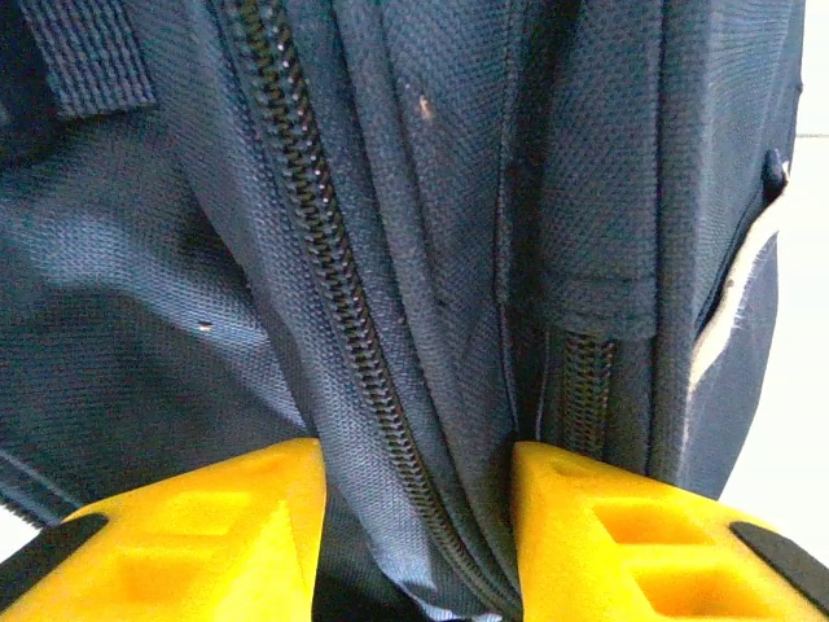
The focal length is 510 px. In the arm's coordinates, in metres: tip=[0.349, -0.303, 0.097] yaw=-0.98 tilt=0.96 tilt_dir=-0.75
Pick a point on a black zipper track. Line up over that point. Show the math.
Black zipper track: pixel (324, 285)
Where the gripper would land: (417, 466)
Gap right in the picture ≈ -0.018 m
Gap up in the picture ≈ 0.040 m
Picture right, in the arm's axes = (cos(yaw), sin(yaw)) = (cos(-0.98), sin(-0.98)) = (0.557, -0.830)
Picture up, in the arm's axes = (-sin(yaw), cos(yaw)) = (0.830, 0.557)
Move = gap right × picture right + gap up × picture up = -0.018 × (0.557, -0.830) + 0.040 × (0.830, 0.557) = (0.023, 0.037) m
Target = tip + move = (0.349, -0.303) + (0.023, 0.037) = (0.372, -0.266) m
Distance to move = √(0.023² + 0.037²) = 0.044 m
Lined up already (within 0.02 m)? 0.044 ≥ 0.02, so no
